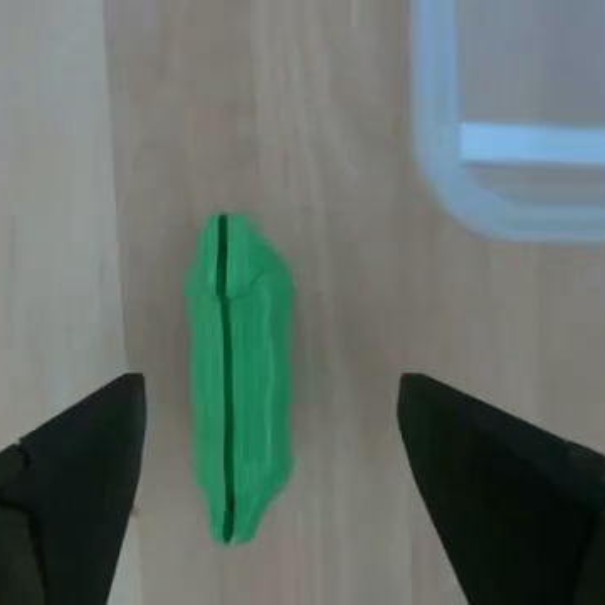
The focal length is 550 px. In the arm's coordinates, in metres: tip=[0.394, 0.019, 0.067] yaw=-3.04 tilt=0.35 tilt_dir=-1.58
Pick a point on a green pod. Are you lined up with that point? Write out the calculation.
Green pod: at (241, 286)
Spot straight below the gripper: (258, 376)
Offset right in the picture ≈ -0.006 m
Offset up in the picture ≈ 0.025 m
Picture right, in the arm's axes = (cos(yaw), sin(yaw)) = (cos(-3.04), sin(-3.04)) = (-0.995, -0.101)
Picture up, in the arm's axes = (-sin(yaw), cos(yaw)) = (0.101, -0.995)
Move = offset right · picture right + offset up · picture up = -0.006 · (-0.995, -0.101) + 0.025 · (0.101, -0.995) = (0.008, -0.024) m
Goal = tip + move = (0.394, 0.019) + (0.008, -0.024) = (0.402, -0.005) m
Distance to move = √(0.008² + (-0.024)²) = 0.025 m
Lined up (within 0.02 m)? 0.025 ≥ 0.02, so no
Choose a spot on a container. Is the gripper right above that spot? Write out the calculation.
Container: at (587, 98)
Spot straight below the gripper: (258, 376)
Offset right in the picture ≈ 0.110 m
Offset up in the picture ≈ 0.087 m
Picture right, in the arm's axes = (cos(yaw), sin(yaw)) = (cos(-3.04), sin(-3.04)) = (-0.995, -0.101)
Picture up, in the arm's axes = (-sin(yaw), cos(yaw)) = (0.101, -0.995)
Move = offset right · picture right + offset up · picture up = 0.110 · (-0.995, -0.101) + 0.087 · (0.101, -0.995) = (-0.101, -0.098) m
Goal = tip + move = (0.394, 0.019) + (-0.101, -0.098) = (0.293, -0.079) m
Distance to move = √((-0.101)² + (-0.098)²) = 0.141 m
Lined up (within 0.02 m)? 0.141 ≥ 0.02, so no
